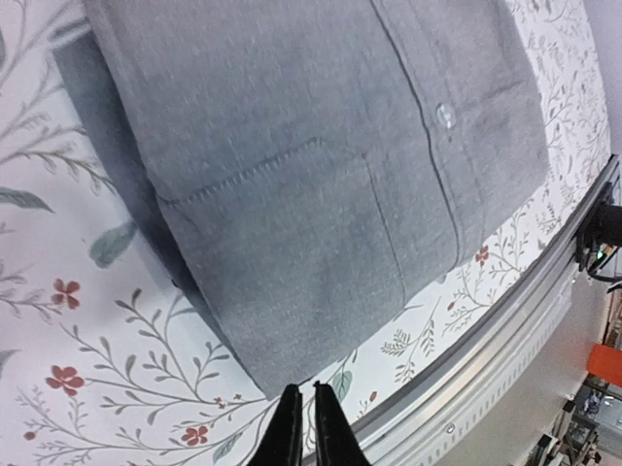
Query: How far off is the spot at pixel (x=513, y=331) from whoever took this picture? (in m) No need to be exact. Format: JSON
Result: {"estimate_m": 0.29}
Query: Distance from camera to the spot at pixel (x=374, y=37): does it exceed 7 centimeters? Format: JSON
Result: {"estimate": true}
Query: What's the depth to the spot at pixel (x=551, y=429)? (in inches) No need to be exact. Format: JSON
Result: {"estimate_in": 21}
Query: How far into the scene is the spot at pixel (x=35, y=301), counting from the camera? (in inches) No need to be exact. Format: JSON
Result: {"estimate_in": 4}
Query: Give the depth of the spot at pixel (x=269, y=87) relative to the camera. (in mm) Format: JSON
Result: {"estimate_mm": 117}
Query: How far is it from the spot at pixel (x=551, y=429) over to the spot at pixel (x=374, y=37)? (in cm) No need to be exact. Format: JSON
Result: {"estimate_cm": 87}
